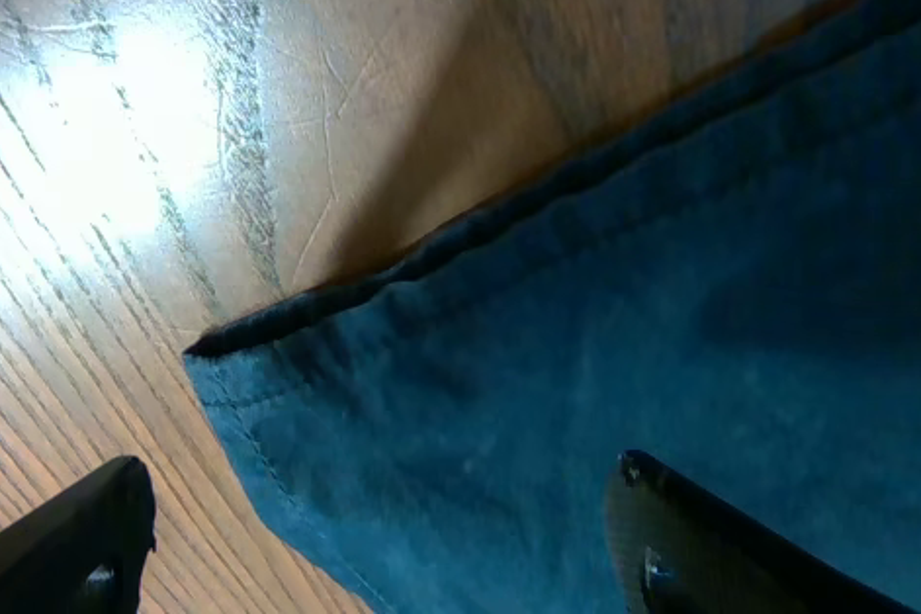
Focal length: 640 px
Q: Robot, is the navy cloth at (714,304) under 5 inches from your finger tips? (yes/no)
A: yes
